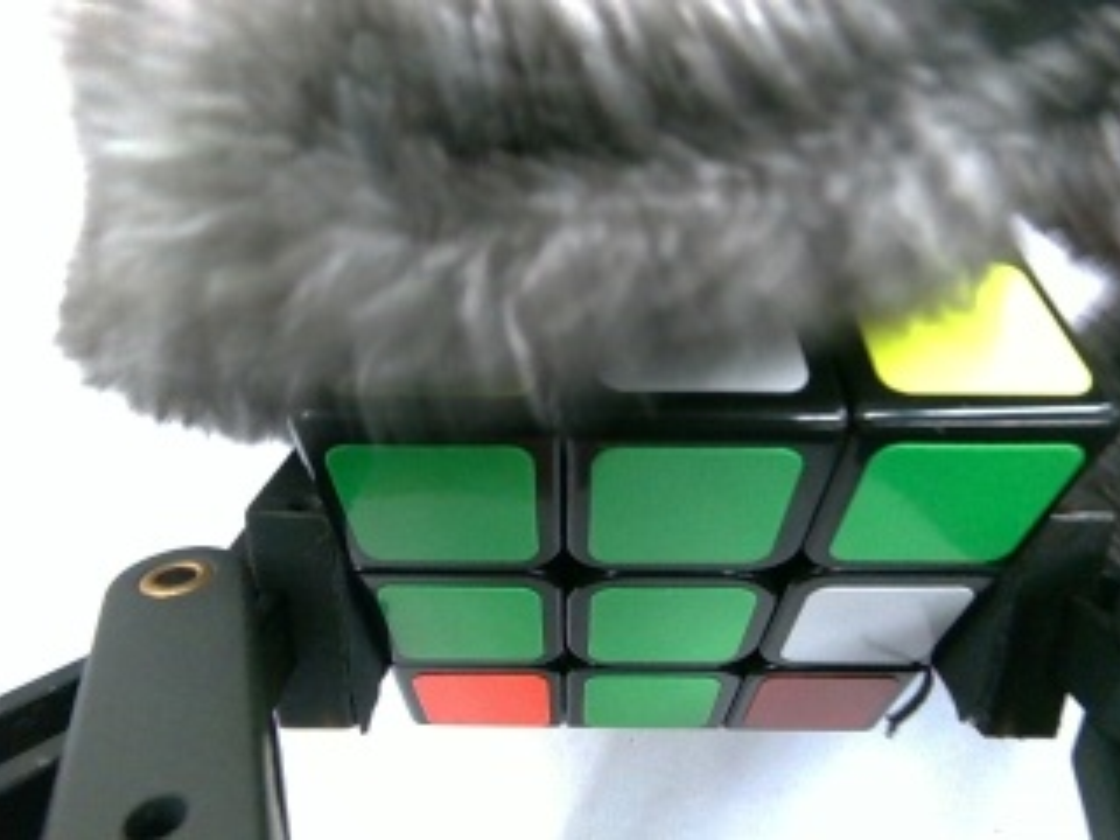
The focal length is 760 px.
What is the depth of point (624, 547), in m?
0.073
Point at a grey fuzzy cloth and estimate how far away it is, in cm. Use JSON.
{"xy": [428, 194], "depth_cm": 6.2}
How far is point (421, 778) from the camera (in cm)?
13.5
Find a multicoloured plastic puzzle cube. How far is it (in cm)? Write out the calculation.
Location: (705, 565)
Endpoints: (382, 612), (1085, 464)
Size in the image = √((1085 - 382)² + (612 - 464)²) = 718 px
Real size ≈ 6.8 cm
Depth = focal length · real size / size in the image = 760 · 6.8 / 718 = 7.2 cm
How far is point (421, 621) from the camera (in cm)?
8.4
